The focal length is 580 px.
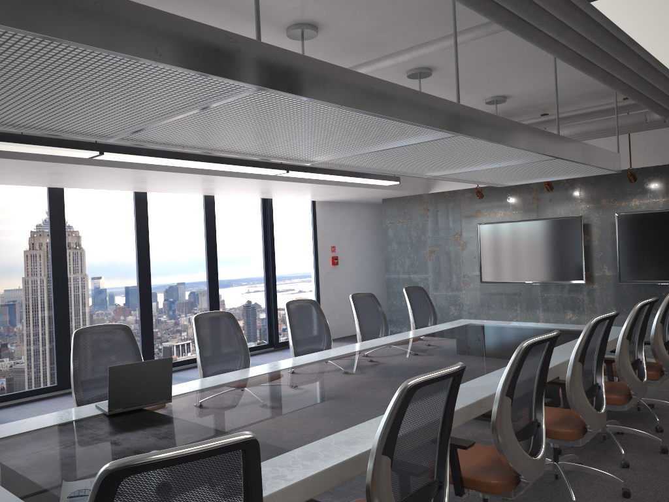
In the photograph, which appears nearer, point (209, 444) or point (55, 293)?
point (209, 444)

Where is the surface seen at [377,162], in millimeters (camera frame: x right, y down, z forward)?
(348, -720, 4714)

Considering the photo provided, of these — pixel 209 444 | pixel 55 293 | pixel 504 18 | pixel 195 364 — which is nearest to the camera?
pixel 209 444

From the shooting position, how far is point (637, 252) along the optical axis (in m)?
7.64

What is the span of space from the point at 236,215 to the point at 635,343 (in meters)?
6.33

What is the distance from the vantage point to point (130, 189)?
7562mm

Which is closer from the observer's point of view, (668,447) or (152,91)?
(152,91)

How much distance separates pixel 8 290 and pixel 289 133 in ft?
16.5

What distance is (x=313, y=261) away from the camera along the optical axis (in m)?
10.5

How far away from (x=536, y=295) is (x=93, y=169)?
6.35 m

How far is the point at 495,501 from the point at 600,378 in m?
1.03

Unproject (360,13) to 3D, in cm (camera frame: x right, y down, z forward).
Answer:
(20, -175, 428)

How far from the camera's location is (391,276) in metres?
10.5

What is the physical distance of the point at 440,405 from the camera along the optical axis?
2321 mm

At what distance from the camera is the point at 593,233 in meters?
8.13

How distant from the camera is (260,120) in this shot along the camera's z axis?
10.1 ft

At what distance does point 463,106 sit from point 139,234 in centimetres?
566

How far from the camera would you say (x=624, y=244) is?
7738mm

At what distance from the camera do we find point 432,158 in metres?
4.65

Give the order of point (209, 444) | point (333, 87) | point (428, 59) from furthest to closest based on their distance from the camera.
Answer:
1. point (428, 59)
2. point (333, 87)
3. point (209, 444)

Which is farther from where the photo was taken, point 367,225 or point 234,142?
point 367,225

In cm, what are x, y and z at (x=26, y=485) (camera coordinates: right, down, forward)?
(-120, 91, 225)

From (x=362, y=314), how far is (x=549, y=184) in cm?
363
